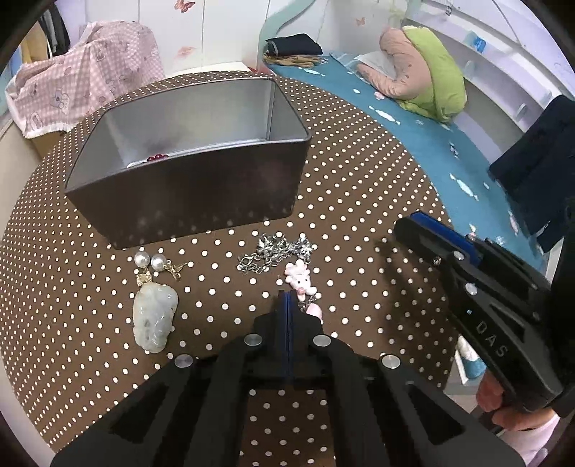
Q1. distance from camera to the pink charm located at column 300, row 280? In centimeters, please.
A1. 13.6 cm

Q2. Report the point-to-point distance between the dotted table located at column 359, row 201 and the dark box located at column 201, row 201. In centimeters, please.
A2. 12.7 cm

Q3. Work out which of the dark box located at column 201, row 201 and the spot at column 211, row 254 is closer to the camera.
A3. the dark box located at column 201, row 201

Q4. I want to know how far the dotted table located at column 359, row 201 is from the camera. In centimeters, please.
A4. 18.1 cm

